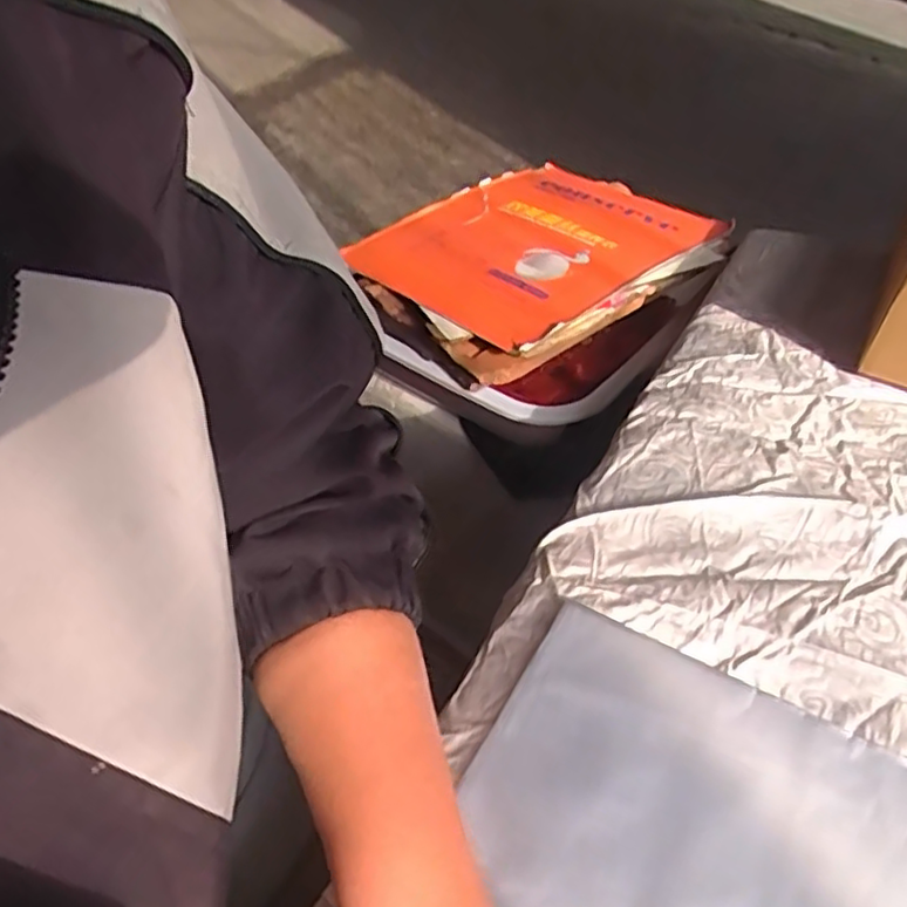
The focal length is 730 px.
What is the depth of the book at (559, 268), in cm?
71.8
